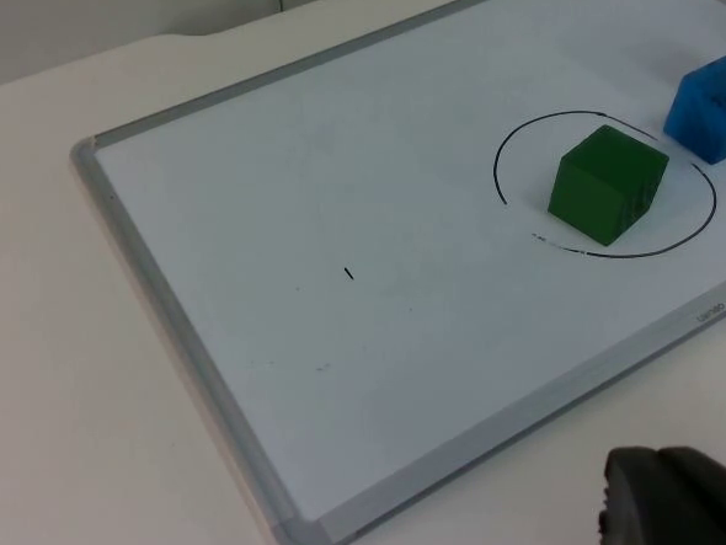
farther one between the black drawn circle located at x=498, y=171 and the green cube located at x=607, y=183 = The black drawn circle
range to the blue cube located at x=714, y=106 = 550mm
3D distance between the green cube located at x=607, y=183 and the black drawn circle located at x=498, y=171 = 100mm
the spot at pixel x=561, y=407 distance to camera = 434mm
farther target (the spot at pixel x=377, y=46, the spot at pixel x=316, y=322) = The spot at pixel x=377, y=46
